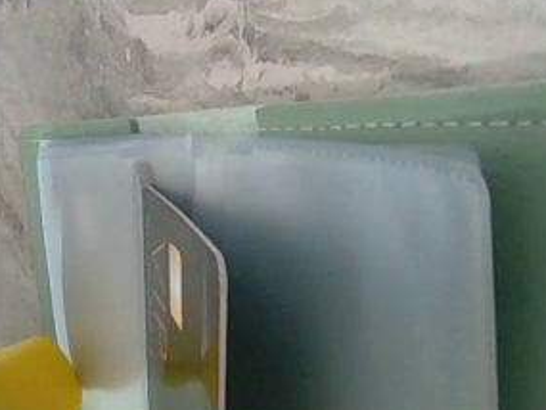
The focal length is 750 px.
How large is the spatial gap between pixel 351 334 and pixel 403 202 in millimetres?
18

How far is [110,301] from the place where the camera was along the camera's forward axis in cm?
14.9

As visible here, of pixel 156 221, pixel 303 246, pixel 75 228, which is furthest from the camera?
pixel 75 228

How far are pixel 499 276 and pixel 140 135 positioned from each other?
0.278 feet

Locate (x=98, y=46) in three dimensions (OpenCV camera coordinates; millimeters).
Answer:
(-39, -35, 165)

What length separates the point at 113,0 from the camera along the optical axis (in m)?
0.156

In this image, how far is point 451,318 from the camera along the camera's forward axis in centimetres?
7.5

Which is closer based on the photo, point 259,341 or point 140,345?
point 259,341

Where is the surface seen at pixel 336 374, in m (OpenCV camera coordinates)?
(0.008, 0.021, 0.091)

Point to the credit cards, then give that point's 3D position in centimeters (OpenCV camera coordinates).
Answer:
[186, 349], at (-1.2, 2.1, 10.6)

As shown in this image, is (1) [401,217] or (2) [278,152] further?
(2) [278,152]

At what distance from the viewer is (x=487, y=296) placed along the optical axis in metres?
0.071

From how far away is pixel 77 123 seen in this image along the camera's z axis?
16.8cm

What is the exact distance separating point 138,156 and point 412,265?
6.9cm

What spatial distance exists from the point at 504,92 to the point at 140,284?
8.6cm

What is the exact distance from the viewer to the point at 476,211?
2.79 inches

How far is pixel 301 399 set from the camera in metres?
0.097

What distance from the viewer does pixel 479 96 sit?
73 mm
